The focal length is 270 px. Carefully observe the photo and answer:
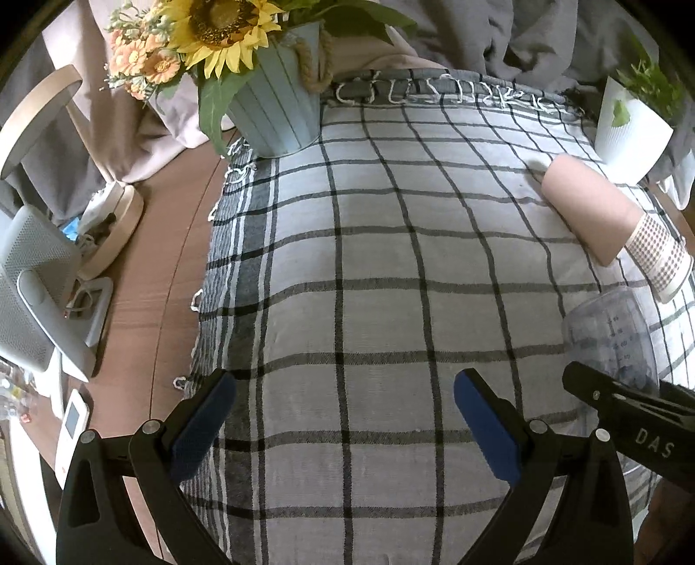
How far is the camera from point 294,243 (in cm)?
22.7

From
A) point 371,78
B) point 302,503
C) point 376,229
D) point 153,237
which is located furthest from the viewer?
point 371,78

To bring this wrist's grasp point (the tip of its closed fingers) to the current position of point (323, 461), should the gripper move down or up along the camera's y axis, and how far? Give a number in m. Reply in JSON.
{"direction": "down", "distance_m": 0.073}

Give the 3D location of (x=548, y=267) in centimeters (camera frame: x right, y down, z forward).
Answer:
(17.9, -2.4, 18.3)

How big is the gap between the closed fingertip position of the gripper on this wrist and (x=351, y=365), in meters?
0.047

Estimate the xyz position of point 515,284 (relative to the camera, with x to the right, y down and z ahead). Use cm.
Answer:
(13.6, -0.8, 18.2)

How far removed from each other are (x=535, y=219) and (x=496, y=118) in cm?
22.0

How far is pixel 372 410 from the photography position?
160 millimetres

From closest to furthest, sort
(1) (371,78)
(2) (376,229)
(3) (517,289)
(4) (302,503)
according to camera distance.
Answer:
(4) (302,503), (3) (517,289), (2) (376,229), (1) (371,78)

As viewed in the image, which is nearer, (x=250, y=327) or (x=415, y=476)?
(x=415, y=476)

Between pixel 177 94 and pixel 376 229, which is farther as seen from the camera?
pixel 177 94

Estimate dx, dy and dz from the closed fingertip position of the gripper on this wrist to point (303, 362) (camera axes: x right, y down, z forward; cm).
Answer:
(-2.8, 1.2, 5.0)

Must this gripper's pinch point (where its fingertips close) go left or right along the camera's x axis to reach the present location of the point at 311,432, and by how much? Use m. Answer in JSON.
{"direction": "left", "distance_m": 0.021}

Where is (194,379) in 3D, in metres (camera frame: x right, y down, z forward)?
(-0.121, 0.067, 0.184)

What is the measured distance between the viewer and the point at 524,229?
8.01 inches

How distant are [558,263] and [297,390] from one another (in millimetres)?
244

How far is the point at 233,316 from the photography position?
20.4cm

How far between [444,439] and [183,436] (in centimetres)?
14.8

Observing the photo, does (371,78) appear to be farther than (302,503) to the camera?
Yes

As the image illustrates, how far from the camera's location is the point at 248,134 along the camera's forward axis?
0.875 ft

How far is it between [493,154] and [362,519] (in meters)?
0.380

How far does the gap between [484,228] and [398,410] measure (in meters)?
0.169

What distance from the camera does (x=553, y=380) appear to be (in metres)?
0.145

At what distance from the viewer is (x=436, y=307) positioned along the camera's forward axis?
18.5 cm

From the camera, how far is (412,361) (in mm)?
171

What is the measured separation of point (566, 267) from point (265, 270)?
0.890 ft

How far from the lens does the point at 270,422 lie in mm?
165
